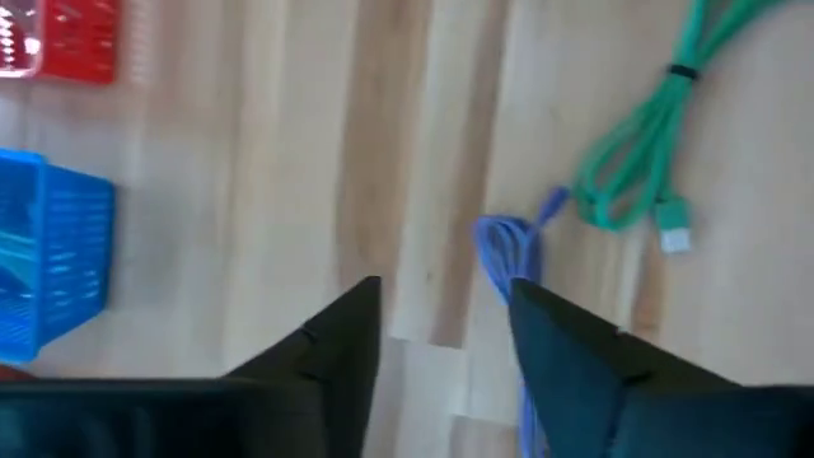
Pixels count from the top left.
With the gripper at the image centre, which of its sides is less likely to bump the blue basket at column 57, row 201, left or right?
right
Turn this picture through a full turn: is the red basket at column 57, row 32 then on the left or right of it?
left
